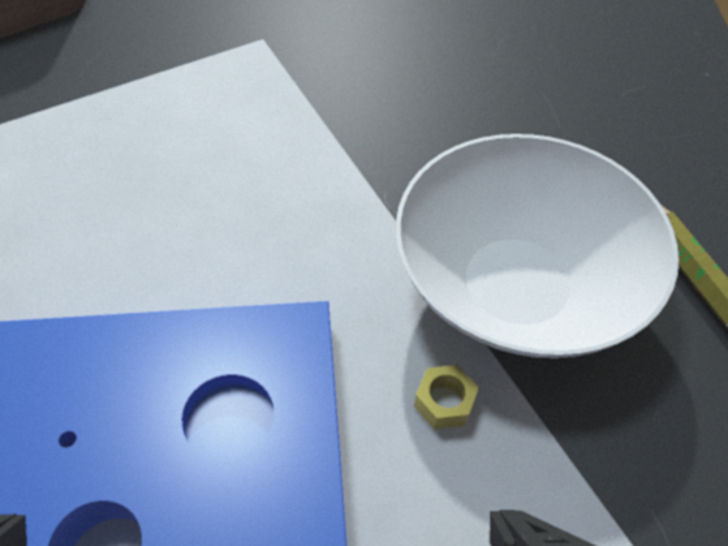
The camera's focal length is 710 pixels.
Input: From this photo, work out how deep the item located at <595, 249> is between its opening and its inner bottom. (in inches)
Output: Approximately 1 in.
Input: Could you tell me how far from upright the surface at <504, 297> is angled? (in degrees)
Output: Approximately 90 degrees.
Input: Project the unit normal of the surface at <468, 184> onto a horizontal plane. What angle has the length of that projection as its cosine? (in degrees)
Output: Approximately 43 degrees.
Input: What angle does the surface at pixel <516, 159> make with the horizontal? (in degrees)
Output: Approximately 55 degrees.
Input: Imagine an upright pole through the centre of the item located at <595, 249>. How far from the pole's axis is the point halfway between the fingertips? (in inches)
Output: Approximately 5 in.
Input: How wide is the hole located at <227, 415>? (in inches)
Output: Approximately 1 in.
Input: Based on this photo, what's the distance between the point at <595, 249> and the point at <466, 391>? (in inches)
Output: Approximately 3 in.
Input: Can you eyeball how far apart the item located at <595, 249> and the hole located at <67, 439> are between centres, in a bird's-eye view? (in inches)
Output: Approximately 6 in.
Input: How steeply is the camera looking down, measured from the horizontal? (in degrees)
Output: Approximately 54 degrees.
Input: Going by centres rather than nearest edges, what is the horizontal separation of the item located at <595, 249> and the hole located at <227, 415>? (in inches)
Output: Approximately 4 in.
